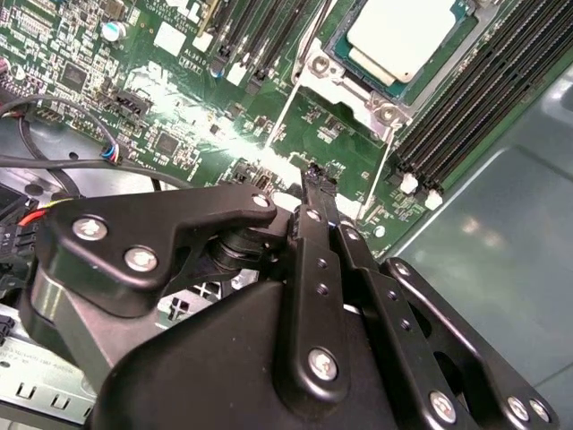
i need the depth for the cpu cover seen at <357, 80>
18.8 cm
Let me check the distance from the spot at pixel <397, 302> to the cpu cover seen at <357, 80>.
13.4 cm
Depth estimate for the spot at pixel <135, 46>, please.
18.3 cm
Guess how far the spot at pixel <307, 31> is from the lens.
17.9 cm
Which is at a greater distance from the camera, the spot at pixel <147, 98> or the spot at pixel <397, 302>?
the spot at pixel <147, 98>
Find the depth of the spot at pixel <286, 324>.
7.2 cm
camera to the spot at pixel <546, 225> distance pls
16.0 cm
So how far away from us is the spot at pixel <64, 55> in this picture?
18.4 cm
